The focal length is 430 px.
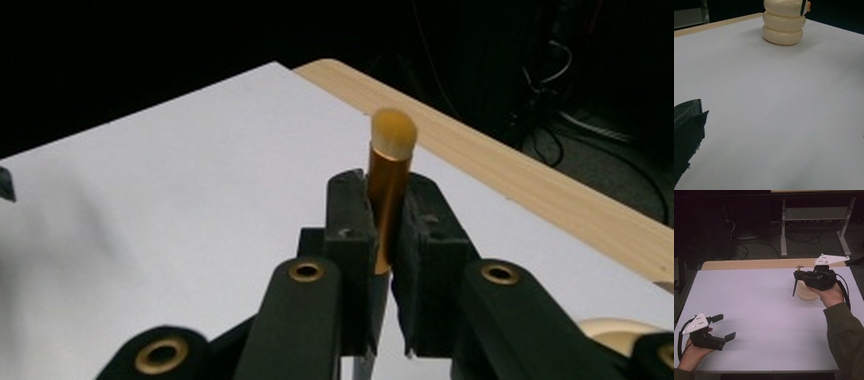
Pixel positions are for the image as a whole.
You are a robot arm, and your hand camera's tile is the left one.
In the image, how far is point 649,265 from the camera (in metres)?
0.361

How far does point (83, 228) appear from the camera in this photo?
1.304 feet

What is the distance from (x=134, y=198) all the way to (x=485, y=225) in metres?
0.336

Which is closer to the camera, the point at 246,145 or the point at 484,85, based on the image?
the point at 246,145

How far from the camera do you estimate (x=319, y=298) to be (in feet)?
0.204

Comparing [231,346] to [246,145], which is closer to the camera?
[231,346]

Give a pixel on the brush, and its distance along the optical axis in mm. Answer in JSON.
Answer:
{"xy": [390, 181], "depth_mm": 88}

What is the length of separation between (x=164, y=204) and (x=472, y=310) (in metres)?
0.399

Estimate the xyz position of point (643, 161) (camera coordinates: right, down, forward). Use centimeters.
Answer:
(108.4, -10.1, 150.0)

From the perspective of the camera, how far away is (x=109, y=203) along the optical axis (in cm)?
42.2

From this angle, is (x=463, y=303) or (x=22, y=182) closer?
(x=463, y=303)

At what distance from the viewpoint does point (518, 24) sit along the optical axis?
49.89 inches

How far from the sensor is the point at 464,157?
0.481 m

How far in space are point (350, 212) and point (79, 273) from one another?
0.358m

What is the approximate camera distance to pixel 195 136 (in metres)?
0.501

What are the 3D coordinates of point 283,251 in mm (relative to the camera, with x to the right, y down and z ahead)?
(-45, 52, 364)

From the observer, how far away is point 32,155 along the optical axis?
48.6 cm

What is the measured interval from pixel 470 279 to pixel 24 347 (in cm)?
36.2
